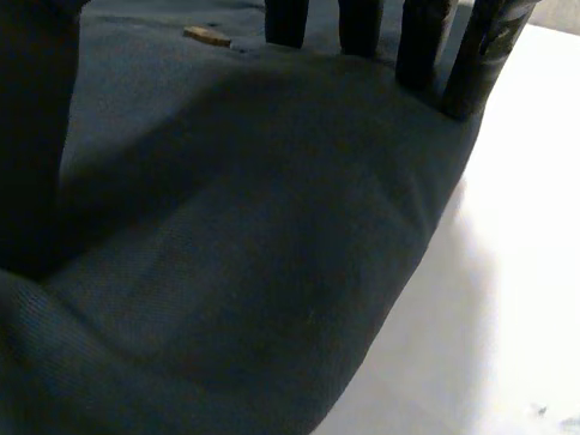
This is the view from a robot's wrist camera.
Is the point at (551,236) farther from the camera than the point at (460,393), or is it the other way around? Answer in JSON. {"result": "point at (551,236)"}
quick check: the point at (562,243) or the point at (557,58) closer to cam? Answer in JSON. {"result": "point at (562,243)"}
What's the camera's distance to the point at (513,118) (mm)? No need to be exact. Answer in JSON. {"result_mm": 303}
